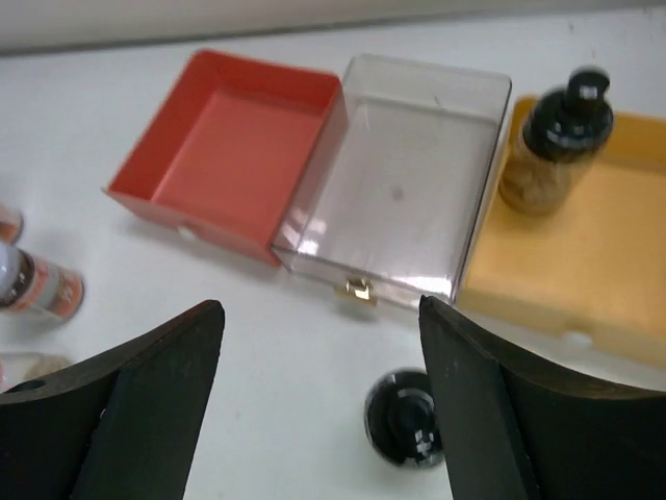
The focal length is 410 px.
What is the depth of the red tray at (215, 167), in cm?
43.4
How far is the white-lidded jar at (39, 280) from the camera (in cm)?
38.7
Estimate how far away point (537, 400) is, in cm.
6.3
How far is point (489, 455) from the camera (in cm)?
8.2
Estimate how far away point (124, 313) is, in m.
0.419
